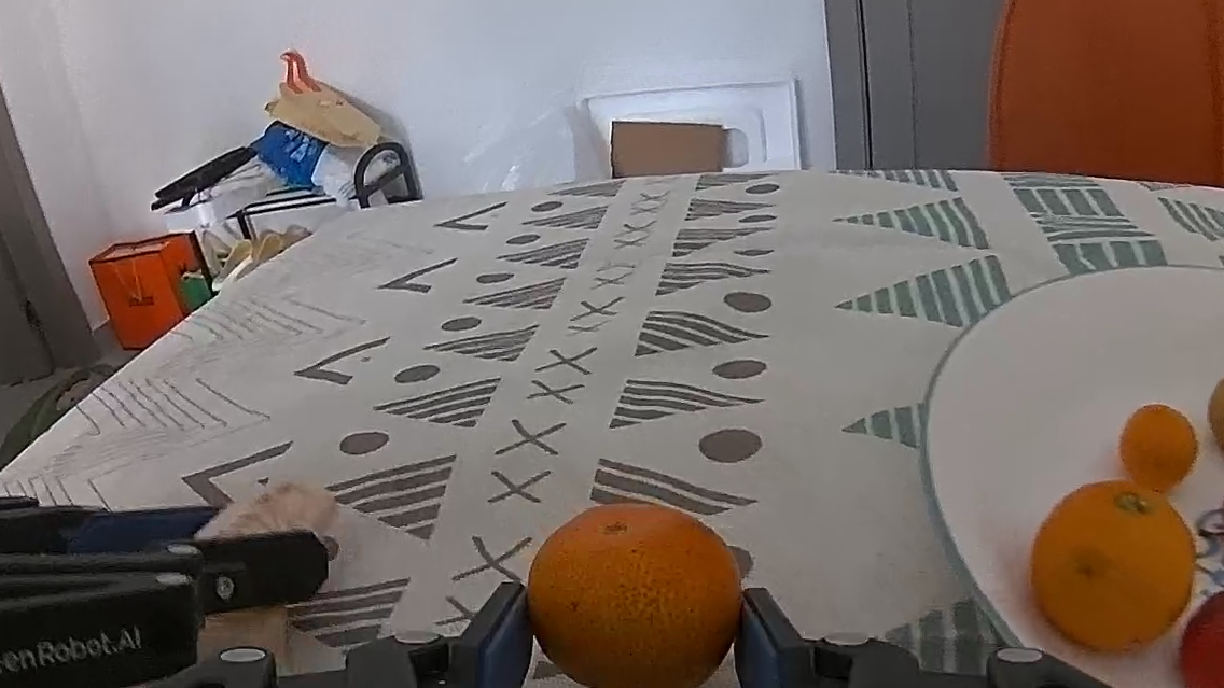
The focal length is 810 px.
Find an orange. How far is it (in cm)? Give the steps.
Location: (629, 591)
Endpoints: (528, 601), (740, 601)
Apparent span = 740 - 528 = 212 px
Physical span ≈ 3.5 cm
Depth = focal length * physical span / apparent span = 810 * 3.5 / 212 = 13.4 cm
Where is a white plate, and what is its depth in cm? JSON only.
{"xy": [1031, 402], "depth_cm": 20.1}
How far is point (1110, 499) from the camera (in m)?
0.15
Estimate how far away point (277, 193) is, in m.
1.74
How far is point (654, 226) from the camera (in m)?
0.40
